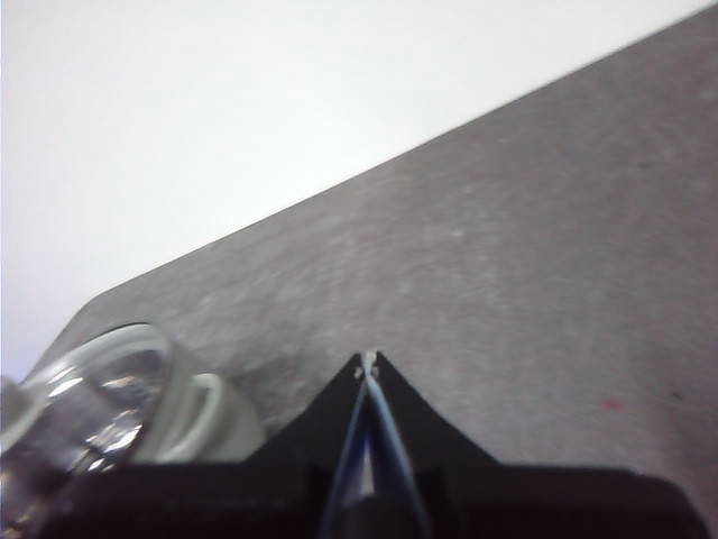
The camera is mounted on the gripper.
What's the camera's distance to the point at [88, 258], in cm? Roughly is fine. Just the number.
101
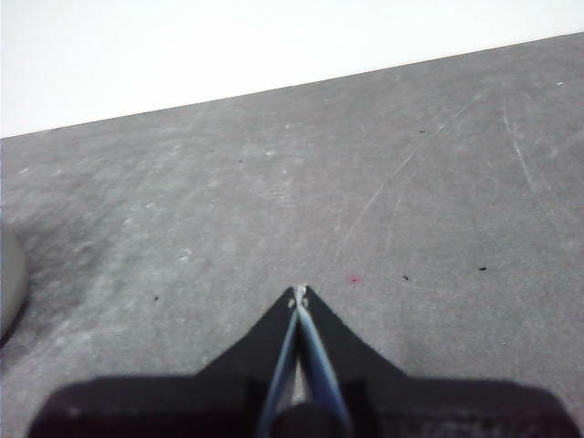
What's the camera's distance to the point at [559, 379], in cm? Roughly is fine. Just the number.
22
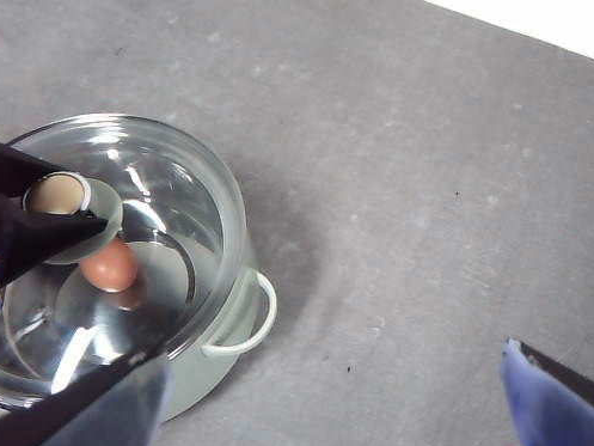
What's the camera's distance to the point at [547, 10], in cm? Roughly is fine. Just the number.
69
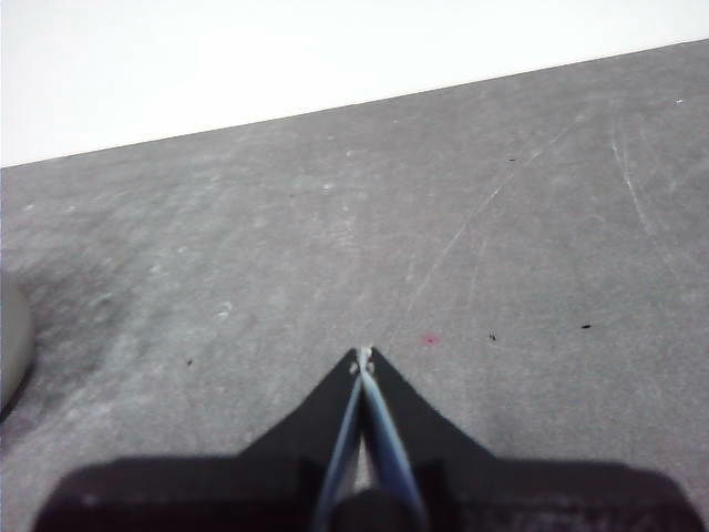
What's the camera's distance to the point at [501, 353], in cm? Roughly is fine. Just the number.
29
